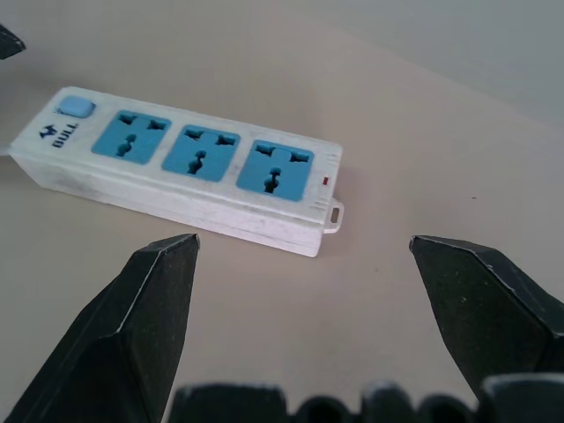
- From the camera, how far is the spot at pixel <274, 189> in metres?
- ~0.179 m.
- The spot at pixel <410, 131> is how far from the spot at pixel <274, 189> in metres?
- ~0.125 m.
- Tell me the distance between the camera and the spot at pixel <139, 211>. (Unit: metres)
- ~0.202 m.
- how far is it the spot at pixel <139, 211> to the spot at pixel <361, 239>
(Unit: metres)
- ~0.129 m.
